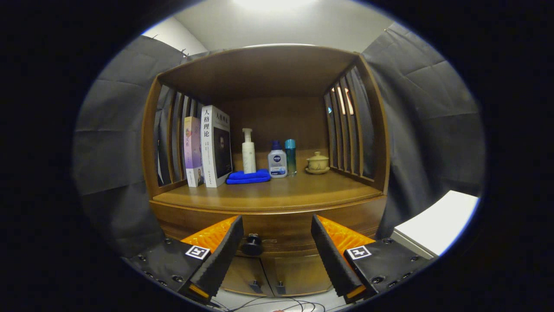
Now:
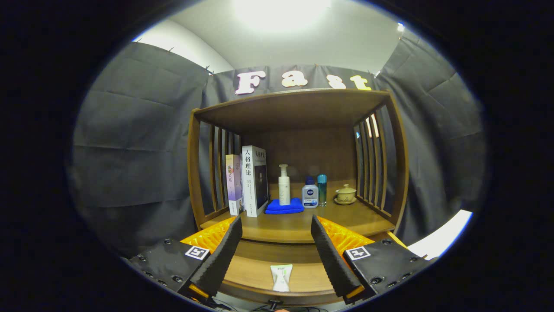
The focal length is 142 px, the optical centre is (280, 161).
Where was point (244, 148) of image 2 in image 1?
[203, 108]
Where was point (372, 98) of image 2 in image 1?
[341, 57]
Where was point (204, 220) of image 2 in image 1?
[158, 192]
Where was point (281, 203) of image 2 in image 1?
[245, 172]
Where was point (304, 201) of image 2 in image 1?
[270, 169]
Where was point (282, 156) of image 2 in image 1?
[248, 124]
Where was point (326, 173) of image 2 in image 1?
[294, 139]
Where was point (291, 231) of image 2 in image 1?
[257, 201]
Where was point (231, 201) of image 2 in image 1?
[188, 169]
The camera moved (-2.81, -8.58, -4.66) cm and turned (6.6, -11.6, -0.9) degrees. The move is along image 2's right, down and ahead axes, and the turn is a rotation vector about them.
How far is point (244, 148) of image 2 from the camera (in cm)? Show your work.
In image 1: (203, 108)
Lens distortion: too large to triangulate
Estimated depth ≈ 45.9 cm
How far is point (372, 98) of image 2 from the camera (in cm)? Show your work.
In image 1: (341, 57)
Lens distortion: too large to triangulate
Estimated depth ≈ 27.6 cm
